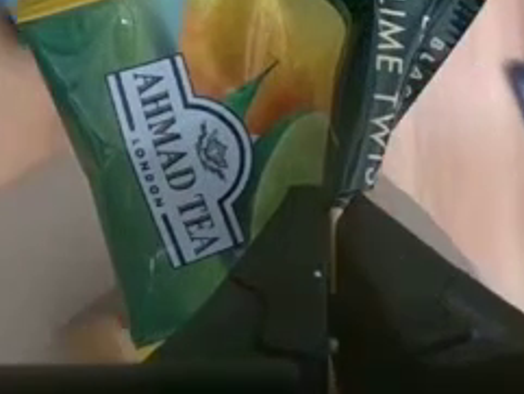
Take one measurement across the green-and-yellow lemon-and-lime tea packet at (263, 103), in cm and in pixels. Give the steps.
Actual size ≈ 6.5 cm
Edges: (84, 171), (465, 29)
Size in pixels = √((465 - 84)² + (171 - 29)²) = 407 px
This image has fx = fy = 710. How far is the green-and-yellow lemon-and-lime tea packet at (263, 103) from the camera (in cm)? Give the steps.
Distance = focal length × actual size / size in pixels = 710 × 6.5 / 407 = 11.3 cm
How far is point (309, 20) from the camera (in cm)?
11.2
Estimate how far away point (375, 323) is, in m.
0.072
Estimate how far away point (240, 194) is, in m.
0.110
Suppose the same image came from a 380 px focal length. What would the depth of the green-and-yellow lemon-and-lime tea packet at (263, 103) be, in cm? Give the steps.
Distance = focal length × actual size / size in pixels = 380 × 6.5 / 407 = 6.1 cm
